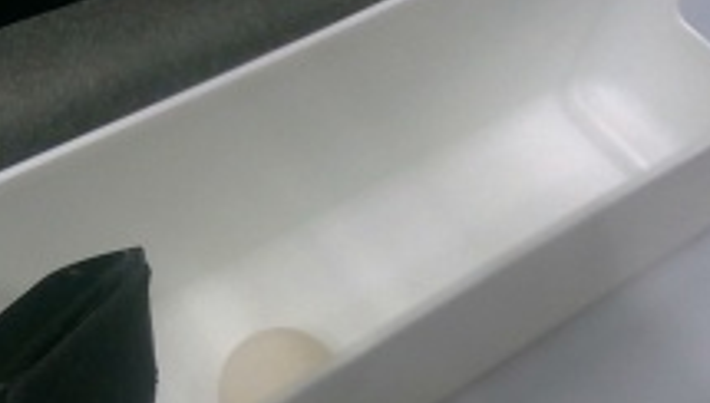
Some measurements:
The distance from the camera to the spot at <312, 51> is 21.9 cm.
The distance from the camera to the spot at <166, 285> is 26.5 cm.
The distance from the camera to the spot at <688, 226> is 25.0 cm.
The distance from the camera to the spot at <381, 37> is 23.3 cm.
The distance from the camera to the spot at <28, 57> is 131.0 cm.
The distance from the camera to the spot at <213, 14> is 134.4 cm.
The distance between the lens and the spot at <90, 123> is 122.4 cm.
